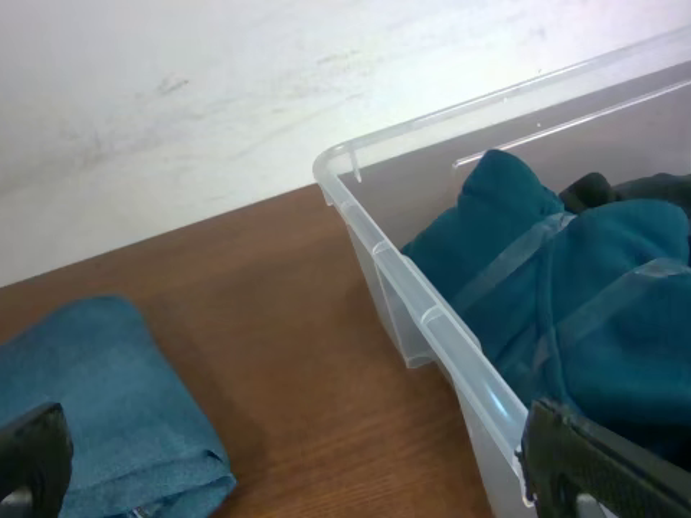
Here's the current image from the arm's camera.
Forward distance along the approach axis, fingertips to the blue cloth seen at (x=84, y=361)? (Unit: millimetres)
About 194 mm.
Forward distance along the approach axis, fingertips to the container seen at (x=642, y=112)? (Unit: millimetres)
About 277 mm.
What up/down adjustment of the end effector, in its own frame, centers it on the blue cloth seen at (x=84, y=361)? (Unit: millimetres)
Move 139 mm down.
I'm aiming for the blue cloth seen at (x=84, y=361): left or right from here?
Going by the photo, left.
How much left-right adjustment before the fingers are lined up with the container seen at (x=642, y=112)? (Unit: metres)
Something like 0.247 m to the right.
